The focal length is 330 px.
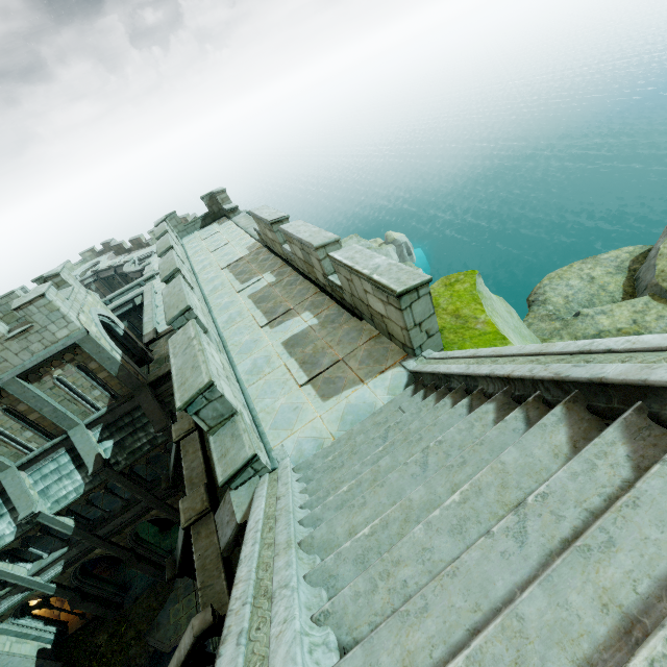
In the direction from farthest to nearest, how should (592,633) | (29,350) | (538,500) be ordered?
(29,350) > (538,500) > (592,633)

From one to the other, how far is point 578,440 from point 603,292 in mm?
11857

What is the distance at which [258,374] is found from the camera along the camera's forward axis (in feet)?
22.1

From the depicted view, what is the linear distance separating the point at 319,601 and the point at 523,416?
1.93 metres

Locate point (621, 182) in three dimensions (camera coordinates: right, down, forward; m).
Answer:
(51.33, -26.83, 59.41)

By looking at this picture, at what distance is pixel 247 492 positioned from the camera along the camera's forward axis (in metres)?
4.61

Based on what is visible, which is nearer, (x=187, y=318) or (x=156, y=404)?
(x=187, y=318)

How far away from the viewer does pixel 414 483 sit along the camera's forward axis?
8.88ft

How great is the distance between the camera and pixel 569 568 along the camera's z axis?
1353mm

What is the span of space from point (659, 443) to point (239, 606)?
8.79 feet

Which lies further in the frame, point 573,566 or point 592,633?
point 573,566

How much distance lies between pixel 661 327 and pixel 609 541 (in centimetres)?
1069

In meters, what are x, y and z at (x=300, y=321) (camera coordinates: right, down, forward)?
(-0.76, -0.28, 7.69)

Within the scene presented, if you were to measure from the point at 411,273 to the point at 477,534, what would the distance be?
3764 millimetres

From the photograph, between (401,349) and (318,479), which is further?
(401,349)

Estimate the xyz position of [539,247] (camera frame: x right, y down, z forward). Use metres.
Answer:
(30.49, -12.74, 49.41)

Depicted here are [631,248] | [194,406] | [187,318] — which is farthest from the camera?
[631,248]

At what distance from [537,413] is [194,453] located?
11.5 meters

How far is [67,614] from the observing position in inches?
786

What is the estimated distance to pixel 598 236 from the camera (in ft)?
160

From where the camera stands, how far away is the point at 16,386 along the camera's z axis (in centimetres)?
1357

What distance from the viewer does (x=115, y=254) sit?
146ft

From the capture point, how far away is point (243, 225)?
605 inches
